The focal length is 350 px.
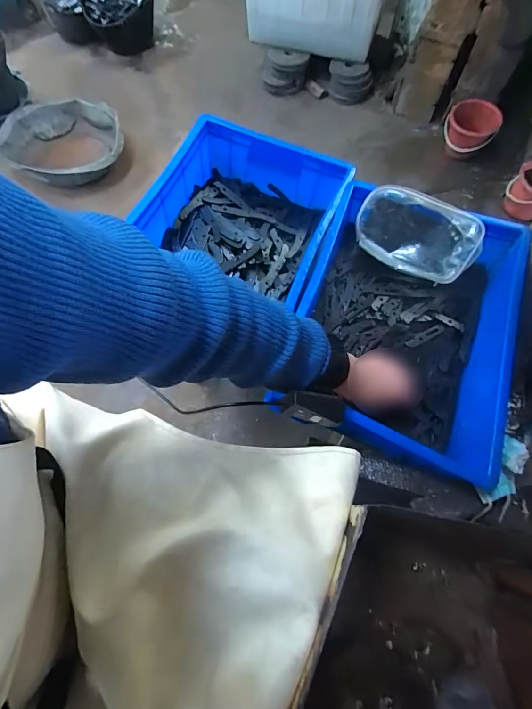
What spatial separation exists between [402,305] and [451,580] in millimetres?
404

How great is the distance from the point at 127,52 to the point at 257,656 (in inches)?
105.65

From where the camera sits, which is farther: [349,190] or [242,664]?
[349,190]

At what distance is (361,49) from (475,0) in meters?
0.528

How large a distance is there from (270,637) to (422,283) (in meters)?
0.546

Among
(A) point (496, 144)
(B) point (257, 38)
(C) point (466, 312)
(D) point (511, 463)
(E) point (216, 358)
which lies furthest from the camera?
(B) point (257, 38)

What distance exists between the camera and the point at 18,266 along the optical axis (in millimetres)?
169

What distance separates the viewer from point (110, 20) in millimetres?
1886

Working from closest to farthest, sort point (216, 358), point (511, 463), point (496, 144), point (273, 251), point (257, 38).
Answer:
point (216, 358)
point (511, 463)
point (273, 251)
point (496, 144)
point (257, 38)

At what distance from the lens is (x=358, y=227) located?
583 millimetres

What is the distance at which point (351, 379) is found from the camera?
45.8 centimetres

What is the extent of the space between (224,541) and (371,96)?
218.5 centimetres

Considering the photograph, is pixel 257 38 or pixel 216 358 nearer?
pixel 216 358

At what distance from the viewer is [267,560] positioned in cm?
31.3

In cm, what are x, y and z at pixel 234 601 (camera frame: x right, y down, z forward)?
(-2.6, 21.3, 30.8)

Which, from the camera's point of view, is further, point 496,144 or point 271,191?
point 496,144

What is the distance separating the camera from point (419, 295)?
601 mm

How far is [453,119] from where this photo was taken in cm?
160.0

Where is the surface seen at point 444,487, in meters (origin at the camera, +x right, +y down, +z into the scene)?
(0.236, 0.175, 0.463)

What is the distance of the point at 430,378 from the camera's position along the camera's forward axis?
0.553 m

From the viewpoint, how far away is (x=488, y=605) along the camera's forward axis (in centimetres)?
43.5

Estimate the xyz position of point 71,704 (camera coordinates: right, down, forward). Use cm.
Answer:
(-16.5, 29.7, 30.7)

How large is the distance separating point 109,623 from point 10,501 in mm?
181
